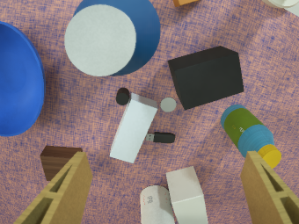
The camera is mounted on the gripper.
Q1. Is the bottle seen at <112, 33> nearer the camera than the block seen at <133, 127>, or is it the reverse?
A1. The bottle

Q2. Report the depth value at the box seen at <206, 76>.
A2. 0.236 metres

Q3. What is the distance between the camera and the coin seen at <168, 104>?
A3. 0.311 metres

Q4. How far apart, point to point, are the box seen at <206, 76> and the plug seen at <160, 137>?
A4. 0.127 metres

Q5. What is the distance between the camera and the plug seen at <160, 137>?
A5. 0.325 metres

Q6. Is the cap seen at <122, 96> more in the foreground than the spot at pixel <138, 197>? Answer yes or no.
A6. Yes

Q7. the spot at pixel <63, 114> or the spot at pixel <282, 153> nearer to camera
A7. The spot at pixel <63, 114>

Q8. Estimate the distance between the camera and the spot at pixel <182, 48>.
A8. 0.280 metres

